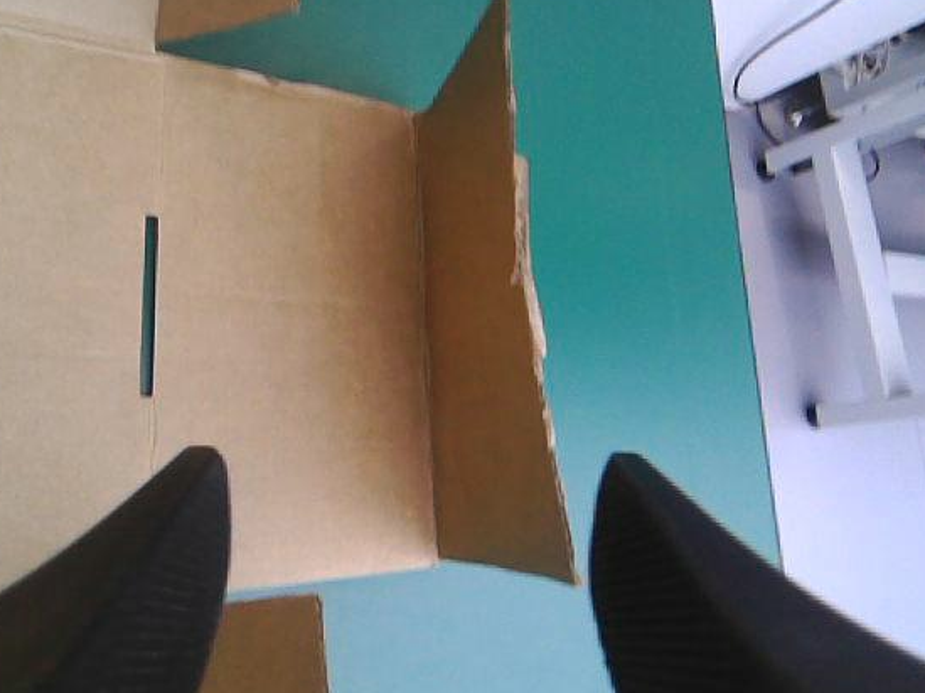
Where should a robot be, left or right of the box at x=145, y=253, to pull it away from the side edge of the picture it's nearest?
right
Suppose the image were accidentally flipped left-to-right. On which side of centre would the box at x=145, y=253 then be, right or left?
right
